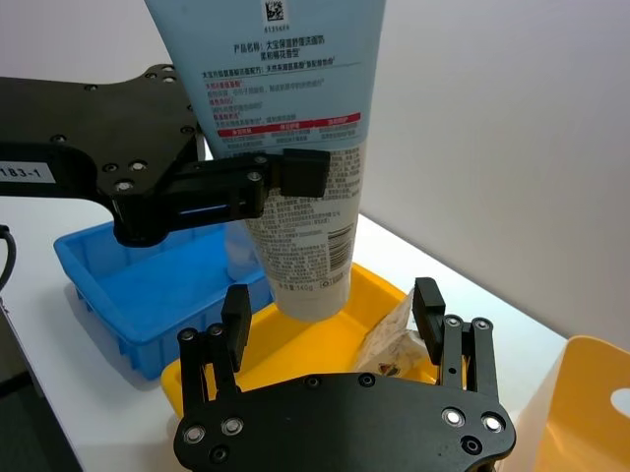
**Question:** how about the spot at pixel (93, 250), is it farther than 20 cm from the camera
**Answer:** Yes

